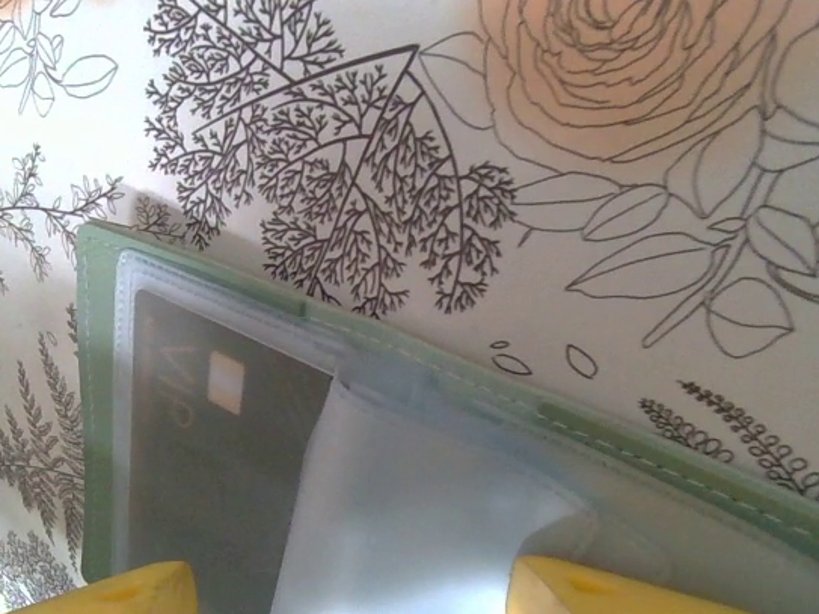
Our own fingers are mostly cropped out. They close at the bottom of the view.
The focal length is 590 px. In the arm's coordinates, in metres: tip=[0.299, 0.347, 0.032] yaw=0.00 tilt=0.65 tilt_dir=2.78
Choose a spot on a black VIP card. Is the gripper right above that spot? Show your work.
Black VIP card: at (226, 408)
Where the gripper would land: (372, 570)
Offset right in the picture ≈ -0.035 m
Offset up in the picture ≈ 0.022 m
Picture right, in the arm's axes = (cos(yaw), sin(yaw)) = (cos(0.00), sin(0.00)) = (1.000, 0.000)
Picture up, in the arm's axes = (-sin(yaw), cos(yaw)) = (0.000, 1.000)
Move = offset right · picture right + offset up · picture up = -0.035 · (1.000, 0.000) + 0.022 · (0.000, 1.000) = (-0.035, 0.022) m
Goal = tip + move = (0.299, 0.347) + (-0.035, 0.022) = (0.264, 0.369) m
Length of the move = √((-0.035)² + 0.022²) = 0.041 m
Lined up (within 0.02 m)? 0.041 ≥ 0.02, so no
